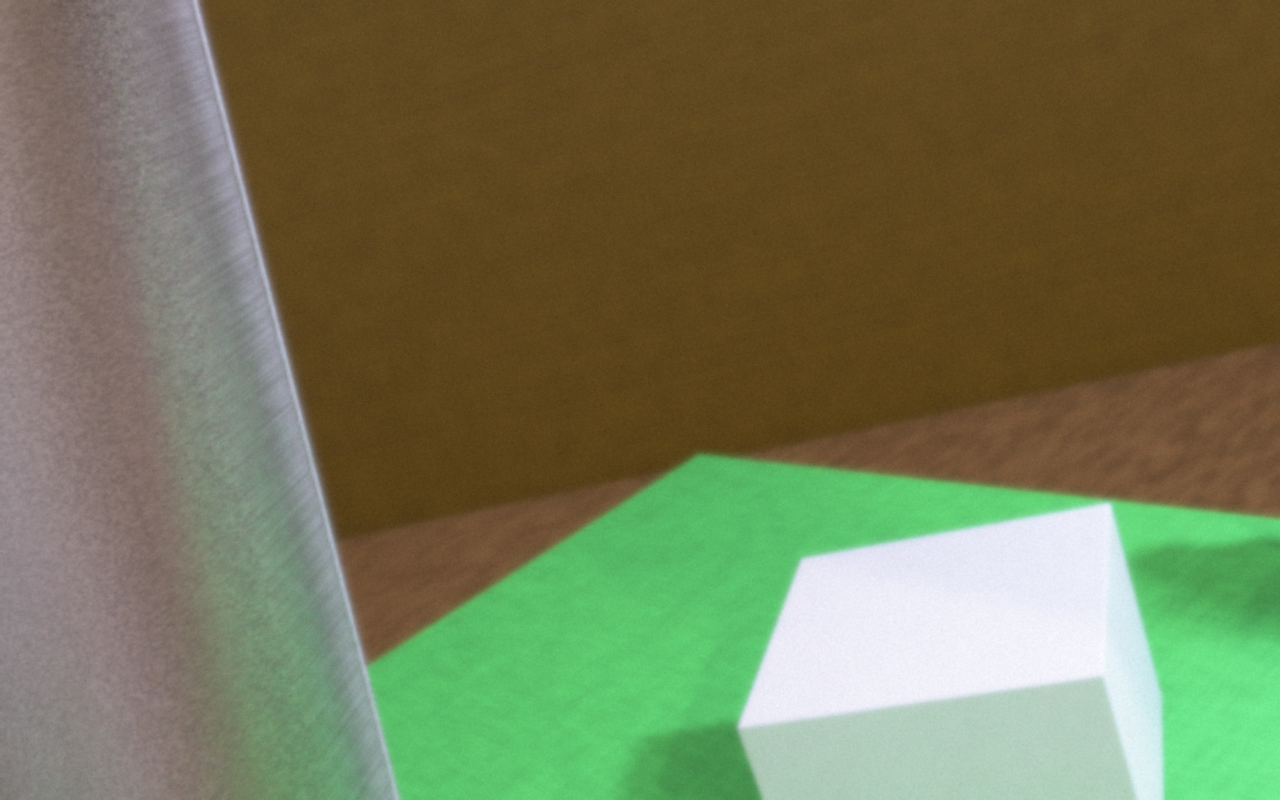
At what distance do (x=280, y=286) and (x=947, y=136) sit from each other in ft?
4.933

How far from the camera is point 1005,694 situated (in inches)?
23.68

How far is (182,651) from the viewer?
0.726 ft

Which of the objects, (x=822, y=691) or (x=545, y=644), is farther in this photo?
(x=545, y=644)

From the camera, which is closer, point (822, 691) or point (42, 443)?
point (42, 443)

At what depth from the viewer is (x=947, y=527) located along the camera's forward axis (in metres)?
0.961

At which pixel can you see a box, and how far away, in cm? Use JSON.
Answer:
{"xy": [962, 671], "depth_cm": 62.0}

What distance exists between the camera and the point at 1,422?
204mm

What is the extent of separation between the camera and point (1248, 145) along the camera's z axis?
3.143 metres

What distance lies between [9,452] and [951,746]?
467mm

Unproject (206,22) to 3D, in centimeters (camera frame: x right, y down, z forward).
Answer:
(-91.3, -79.5, 358.1)

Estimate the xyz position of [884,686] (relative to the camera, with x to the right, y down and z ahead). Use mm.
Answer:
(90, 106, 628)

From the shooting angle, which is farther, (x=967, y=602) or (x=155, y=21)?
(x=967, y=602)

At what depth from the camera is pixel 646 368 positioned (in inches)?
143.02

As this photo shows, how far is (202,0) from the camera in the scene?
356.4 centimetres

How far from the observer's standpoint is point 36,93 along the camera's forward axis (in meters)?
0.199

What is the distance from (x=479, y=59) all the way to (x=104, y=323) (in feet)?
10.931

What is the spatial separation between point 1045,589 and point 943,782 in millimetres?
88
